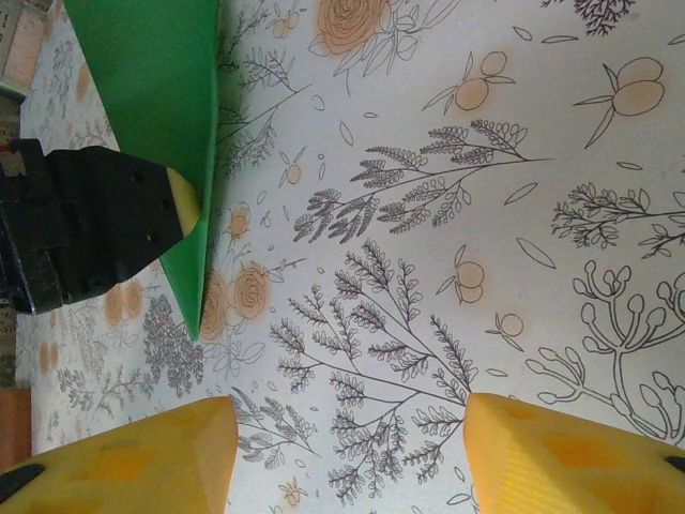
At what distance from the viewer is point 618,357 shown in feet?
0.357

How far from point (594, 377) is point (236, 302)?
6.64 inches

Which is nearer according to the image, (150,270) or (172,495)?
(172,495)

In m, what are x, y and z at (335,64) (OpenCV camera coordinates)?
(-0.004, -0.084, 0.182)

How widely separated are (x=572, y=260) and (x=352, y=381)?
0.307 feet

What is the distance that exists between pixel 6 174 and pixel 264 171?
104mm

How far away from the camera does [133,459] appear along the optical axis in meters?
0.071

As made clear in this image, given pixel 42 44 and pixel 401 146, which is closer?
pixel 401 146

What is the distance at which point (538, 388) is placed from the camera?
4.78 inches

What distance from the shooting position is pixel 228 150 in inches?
9.27

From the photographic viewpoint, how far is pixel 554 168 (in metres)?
0.121

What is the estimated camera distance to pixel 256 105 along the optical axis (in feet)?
0.719

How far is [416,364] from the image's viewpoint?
149 millimetres

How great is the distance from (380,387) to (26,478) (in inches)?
4.60

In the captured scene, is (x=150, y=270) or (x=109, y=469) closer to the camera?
(x=109, y=469)

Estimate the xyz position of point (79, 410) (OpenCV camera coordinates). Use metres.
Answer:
(-0.247, 0.143, 0.384)

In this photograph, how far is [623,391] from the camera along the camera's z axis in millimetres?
108

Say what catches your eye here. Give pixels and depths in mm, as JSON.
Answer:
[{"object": "plane", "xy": [160, 74], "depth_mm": 225}]
